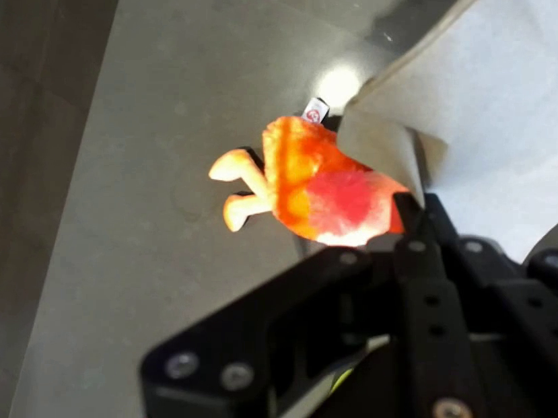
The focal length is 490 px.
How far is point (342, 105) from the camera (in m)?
0.40
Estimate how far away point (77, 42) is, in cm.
170.1
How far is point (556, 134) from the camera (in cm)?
16.7
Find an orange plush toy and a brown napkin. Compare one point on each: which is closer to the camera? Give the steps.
Orange plush toy: at (295, 168), depth ≈ 33.6 cm
Brown napkin: at (495, 101), depth ≈ 14.9 cm
Comparison: 14.9 < 33.6
Closer: brown napkin
